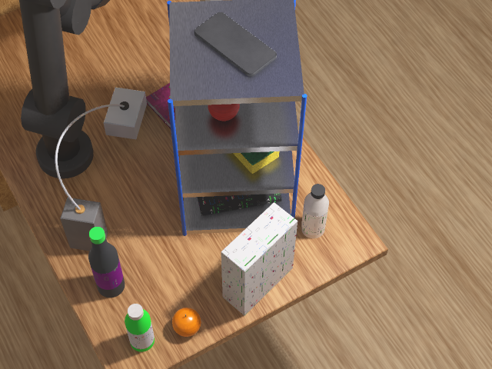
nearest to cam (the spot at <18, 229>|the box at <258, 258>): The box at <258, 258>
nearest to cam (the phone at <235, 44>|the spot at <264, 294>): The phone at <235, 44>
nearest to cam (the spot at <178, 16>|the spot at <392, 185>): The spot at <178, 16>
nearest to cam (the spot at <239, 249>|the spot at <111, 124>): The spot at <239, 249>
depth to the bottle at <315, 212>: 6.3 feet
